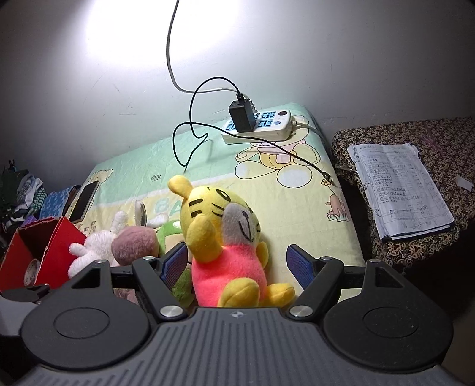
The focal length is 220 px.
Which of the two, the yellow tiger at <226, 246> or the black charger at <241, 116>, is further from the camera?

the black charger

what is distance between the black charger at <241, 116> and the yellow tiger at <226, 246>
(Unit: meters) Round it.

0.32 meters

